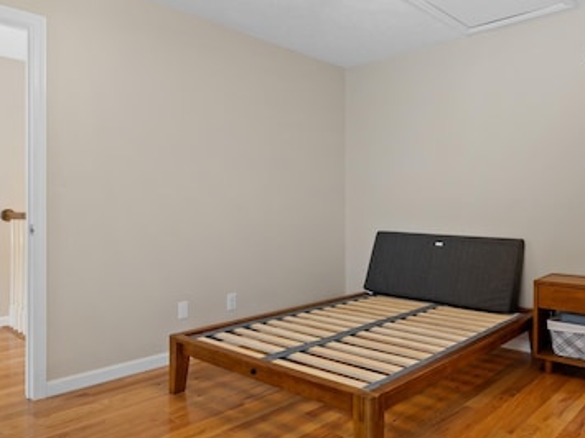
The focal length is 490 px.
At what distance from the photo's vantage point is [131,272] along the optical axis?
10.8ft

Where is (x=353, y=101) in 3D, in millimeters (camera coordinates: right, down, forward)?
(589, -1113, 4588)

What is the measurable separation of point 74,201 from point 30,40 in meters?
0.91

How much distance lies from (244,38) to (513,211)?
7.94 ft

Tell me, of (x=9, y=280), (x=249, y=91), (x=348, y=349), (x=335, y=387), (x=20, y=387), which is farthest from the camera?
(x=9, y=280)

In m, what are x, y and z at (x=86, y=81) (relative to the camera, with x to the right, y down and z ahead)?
(-1.19, -0.82, 3.08)

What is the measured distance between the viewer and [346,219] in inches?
184

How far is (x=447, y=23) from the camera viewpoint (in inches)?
134

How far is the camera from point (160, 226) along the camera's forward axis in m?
3.42

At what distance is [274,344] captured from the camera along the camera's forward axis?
2.72 meters

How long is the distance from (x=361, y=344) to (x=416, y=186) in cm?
185

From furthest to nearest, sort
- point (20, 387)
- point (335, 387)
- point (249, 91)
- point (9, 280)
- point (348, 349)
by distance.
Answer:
point (9, 280)
point (249, 91)
point (20, 387)
point (348, 349)
point (335, 387)

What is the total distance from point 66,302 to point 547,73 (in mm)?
3417

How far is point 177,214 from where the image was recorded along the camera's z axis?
11.5ft

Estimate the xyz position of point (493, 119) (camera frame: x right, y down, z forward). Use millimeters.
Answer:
(1530, -757, 3561)

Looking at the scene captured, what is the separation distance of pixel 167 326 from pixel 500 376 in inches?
86.3

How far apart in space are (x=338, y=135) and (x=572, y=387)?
2839mm

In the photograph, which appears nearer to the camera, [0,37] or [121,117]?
[121,117]

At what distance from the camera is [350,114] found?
4618 mm

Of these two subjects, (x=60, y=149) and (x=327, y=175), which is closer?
(x=60, y=149)

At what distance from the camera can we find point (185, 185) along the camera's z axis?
3.53 metres

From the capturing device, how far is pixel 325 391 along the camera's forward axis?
208cm

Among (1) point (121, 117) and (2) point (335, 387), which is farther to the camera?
(1) point (121, 117)
